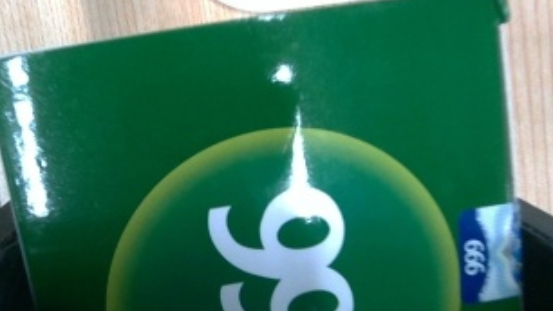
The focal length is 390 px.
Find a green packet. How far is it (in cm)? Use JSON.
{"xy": [257, 160], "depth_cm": 5.8}
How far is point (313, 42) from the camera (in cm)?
5.6
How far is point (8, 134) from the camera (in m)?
0.06
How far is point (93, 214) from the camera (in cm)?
6.0
